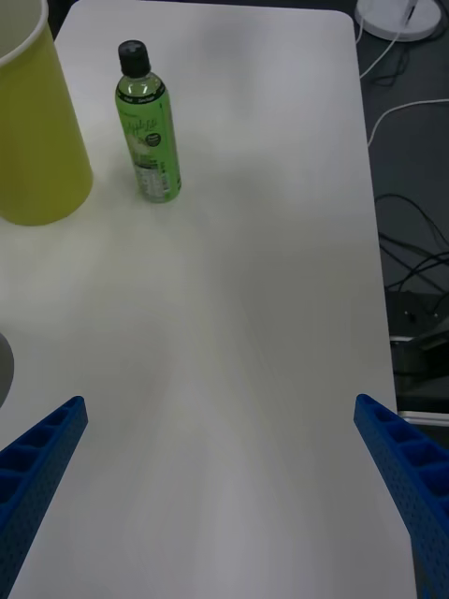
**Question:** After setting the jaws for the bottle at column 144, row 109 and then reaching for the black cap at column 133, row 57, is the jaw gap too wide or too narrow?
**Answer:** too wide

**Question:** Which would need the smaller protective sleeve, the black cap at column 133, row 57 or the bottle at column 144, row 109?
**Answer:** the black cap

